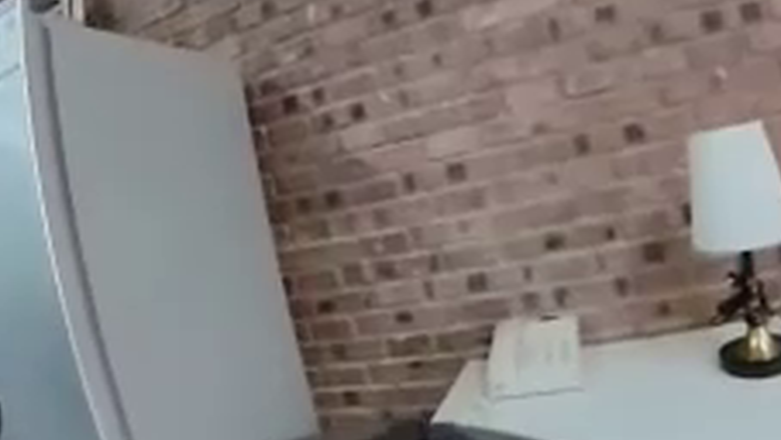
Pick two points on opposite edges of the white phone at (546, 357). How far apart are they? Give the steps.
True size ~ 16.0 cm
Opposite edges: (490, 357), (579, 357)
Size in pixels = 579 - 490 = 89 px
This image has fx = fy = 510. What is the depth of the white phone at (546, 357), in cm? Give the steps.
Depth = focal length * true size / size in pixels = 510 * 16.0 / 89 = 91.7 cm
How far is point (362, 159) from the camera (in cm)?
110.5
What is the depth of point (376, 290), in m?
1.111
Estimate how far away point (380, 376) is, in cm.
111.9
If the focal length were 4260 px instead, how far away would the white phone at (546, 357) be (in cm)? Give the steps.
Depth = focal length * true size / size in pixels = 4260 * 16.0 / 89 = 765.8 cm
